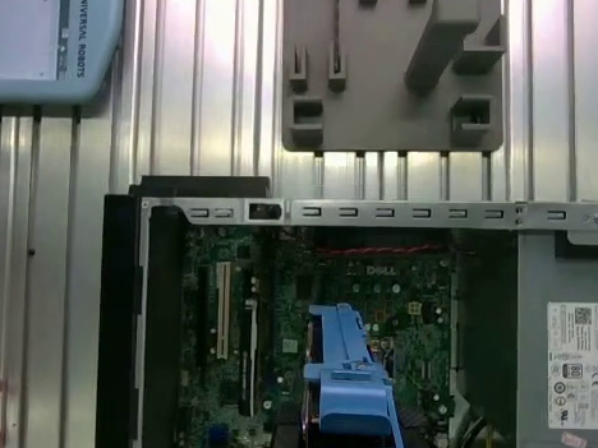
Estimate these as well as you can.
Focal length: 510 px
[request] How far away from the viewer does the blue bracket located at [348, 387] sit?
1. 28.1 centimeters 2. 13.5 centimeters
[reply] 2
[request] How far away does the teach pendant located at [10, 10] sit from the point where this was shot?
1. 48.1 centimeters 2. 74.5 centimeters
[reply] 1
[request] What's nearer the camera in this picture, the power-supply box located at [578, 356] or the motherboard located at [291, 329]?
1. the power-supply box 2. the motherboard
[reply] 1
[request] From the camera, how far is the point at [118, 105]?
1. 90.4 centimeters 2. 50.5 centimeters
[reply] 2
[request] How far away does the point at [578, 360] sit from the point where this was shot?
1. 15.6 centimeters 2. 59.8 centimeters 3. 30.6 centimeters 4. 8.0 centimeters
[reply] 3
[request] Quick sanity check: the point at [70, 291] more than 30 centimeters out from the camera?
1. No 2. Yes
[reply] 2
